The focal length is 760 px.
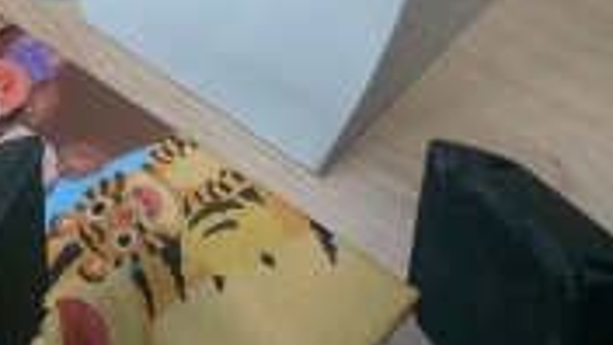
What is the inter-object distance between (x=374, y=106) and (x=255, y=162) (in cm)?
2.7

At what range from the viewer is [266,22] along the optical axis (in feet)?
0.606

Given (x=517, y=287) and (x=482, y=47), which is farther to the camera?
(x=482, y=47)

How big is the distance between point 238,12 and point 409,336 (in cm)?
8.9

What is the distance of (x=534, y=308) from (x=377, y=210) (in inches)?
3.11

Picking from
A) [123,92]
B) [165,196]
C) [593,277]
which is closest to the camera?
[593,277]

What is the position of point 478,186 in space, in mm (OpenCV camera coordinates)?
(19, 2, 92)

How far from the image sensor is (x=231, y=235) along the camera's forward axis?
13.7 cm

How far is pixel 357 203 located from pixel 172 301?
48mm

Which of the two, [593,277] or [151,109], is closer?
[593,277]

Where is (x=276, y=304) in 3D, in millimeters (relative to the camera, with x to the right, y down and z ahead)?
(-5, 21, 120)

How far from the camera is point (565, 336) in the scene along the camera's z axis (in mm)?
76

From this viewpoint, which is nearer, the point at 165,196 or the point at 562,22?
the point at 165,196

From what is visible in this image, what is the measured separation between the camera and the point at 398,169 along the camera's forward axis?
0.163 metres

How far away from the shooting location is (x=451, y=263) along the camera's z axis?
97 millimetres

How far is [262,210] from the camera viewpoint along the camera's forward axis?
14.0 centimetres

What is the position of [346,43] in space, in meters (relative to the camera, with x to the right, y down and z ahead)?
(0.008, -0.030, 0.180)

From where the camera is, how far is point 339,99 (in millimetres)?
172

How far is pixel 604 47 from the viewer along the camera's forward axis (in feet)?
0.585

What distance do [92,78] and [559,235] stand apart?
124mm

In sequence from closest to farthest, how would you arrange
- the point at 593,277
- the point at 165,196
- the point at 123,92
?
the point at 593,277 → the point at 165,196 → the point at 123,92

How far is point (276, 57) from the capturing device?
0.587 feet
